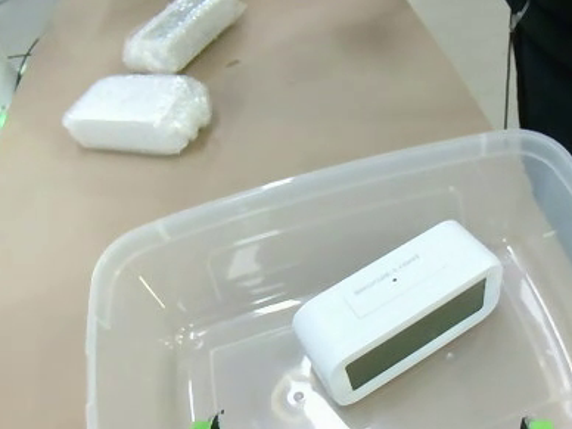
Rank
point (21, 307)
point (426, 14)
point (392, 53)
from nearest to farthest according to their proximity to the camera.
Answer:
point (21, 307)
point (392, 53)
point (426, 14)

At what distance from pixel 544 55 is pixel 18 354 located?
0.68m

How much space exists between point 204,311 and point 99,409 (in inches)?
5.41

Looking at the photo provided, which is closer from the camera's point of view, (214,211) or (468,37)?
(214,211)

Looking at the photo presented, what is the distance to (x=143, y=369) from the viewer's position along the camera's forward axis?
0.36m

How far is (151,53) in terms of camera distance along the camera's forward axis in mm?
630

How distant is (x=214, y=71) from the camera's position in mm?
650

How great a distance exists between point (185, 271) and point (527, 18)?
0.54m

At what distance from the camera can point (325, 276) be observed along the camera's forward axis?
404mm

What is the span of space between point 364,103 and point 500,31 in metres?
1.82

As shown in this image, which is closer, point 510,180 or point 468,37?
point 510,180

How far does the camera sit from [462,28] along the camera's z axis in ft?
6.86

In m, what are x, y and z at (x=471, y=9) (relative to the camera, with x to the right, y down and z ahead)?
(0.793, -0.934, 2.177)

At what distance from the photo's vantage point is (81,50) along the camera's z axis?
794 mm

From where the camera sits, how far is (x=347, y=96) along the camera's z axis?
22.15 inches

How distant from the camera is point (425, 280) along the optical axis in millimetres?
317

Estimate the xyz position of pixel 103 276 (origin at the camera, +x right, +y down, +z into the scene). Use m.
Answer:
(-0.121, 0.038, 0.339)

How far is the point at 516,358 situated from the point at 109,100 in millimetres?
478

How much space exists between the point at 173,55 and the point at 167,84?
9.7 centimetres

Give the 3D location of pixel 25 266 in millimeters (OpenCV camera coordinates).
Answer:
(-270, 46, 509)

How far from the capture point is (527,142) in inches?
13.17

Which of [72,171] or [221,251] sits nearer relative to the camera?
[221,251]

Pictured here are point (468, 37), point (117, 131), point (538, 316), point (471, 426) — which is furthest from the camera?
point (468, 37)
